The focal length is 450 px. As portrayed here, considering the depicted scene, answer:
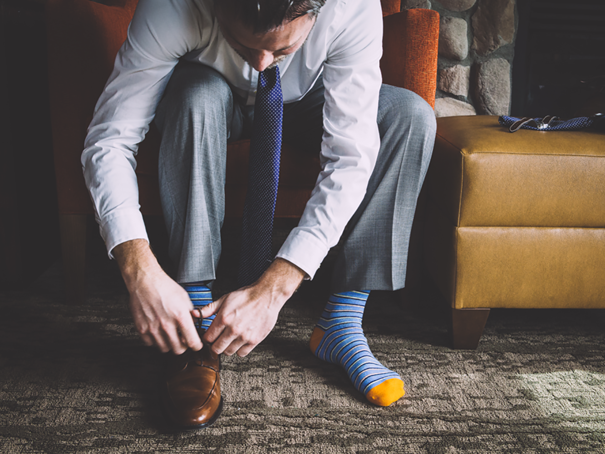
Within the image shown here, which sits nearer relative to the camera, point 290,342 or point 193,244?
point 193,244

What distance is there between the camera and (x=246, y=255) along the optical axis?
807 mm

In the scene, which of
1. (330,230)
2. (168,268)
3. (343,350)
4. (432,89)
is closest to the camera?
(330,230)

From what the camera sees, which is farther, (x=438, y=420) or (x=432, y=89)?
(x=432, y=89)

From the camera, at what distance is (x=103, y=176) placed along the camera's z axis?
2.19ft

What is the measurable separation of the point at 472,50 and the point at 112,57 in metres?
1.34

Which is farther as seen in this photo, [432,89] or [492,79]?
[492,79]

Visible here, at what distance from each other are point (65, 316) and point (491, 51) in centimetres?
169

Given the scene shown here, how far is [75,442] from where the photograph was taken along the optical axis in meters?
0.64

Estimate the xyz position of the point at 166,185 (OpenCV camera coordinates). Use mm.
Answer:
(-224, -69, 755)

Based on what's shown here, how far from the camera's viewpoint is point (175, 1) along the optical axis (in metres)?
0.68

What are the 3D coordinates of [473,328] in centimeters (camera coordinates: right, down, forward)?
(35, 21, 91)

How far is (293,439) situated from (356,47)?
2.03 ft

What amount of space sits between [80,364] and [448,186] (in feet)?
2.51

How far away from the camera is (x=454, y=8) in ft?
5.58

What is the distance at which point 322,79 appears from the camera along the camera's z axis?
0.91 m

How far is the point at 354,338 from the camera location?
83 centimetres

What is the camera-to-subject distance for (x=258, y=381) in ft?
2.60

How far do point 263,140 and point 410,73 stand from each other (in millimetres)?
464

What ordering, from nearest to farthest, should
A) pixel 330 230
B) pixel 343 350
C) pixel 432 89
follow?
1. pixel 330 230
2. pixel 343 350
3. pixel 432 89

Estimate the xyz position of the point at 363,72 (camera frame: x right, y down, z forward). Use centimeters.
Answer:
(10, -26, 75)

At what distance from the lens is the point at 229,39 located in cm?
64

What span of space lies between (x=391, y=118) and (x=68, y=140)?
68 cm
